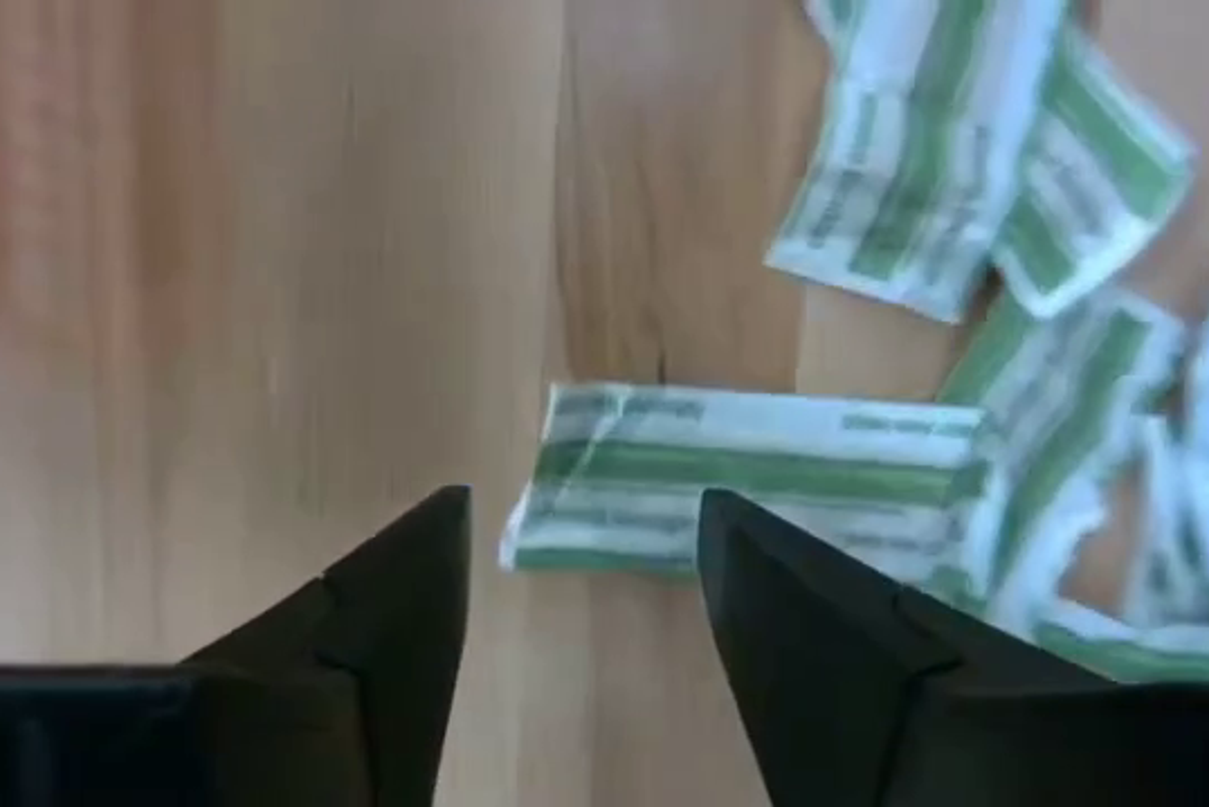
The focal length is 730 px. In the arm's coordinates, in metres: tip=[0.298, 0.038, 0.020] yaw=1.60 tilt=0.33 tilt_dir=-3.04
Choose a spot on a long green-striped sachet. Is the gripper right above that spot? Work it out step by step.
Long green-striped sachet: at (756, 475)
Where the gripper would land: (584, 516)
Gap right in the image ≈ 0.030 m
Gap up in the image ≈ 0.007 m
Image right, in the arm's axes = (cos(yaw), sin(yaw)) = (cos(1.60), sin(1.60)) = (-0.029, 1.000)
Image up, in the arm's axes = (-sin(yaw), cos(yaw)) = (-1.000, -0.029)
Move = gap right × image right + gap up × image up = 0.030 × (-0.029, 1.000) + 0.007 × (-1.000, -0.029) = (-0.008, 0.030) m
Target = tip + move = (0.298, 0.038) + (-0.008, 0.030) = (0.290, 0.068) m
Length of the move = √((-0.008)² + 0.030²) = 0.031 m
Lined up (within 0.02 m)? 0.031 ≥ 0.02, so no
